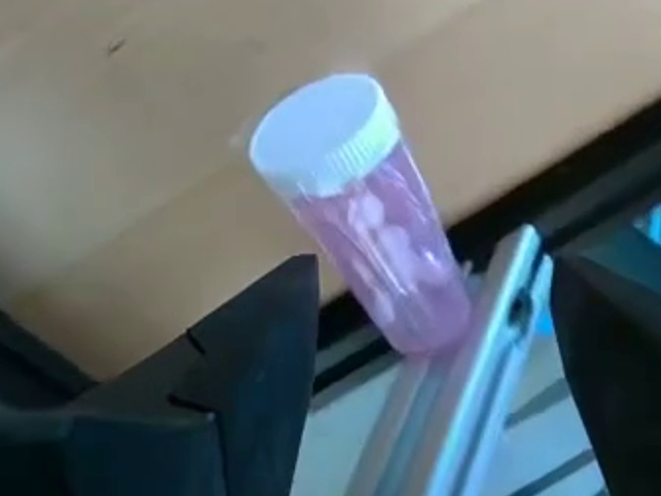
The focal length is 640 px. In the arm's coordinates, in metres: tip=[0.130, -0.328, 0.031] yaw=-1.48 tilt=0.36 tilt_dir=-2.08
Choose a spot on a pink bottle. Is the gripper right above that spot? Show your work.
Pink bottle: at (329, 152)
Where the gripper would land: (399, 238)
Error right in the image ≈ -0.013 m
Error up in the image ≈ 0.020 m
Image right, in the arm's axes = (cos(yaw), sin(yaw)) = (cos(-1.48), sin(-1.48)) = (0.091, -0.996)
Image up, in the arm's axes = (-sin(yaw), cos(yaw)) = (0.996, 0.091)
Move = error right * image right + error up * image up = -0.013 * (0.091, -0.996) + 0.020 * (0.996, 0.091) = (0.019, 0.015) m
Goal = tip + move = (0.130, -0.328) + (0.019, 0.015) = (0.149, -0.313) m
Length of the move = sqrt(0.019^2 + 0.015^2) = 0.024 m
Lined up (within 0.02 m)? 0.024 >= 0.02, so no
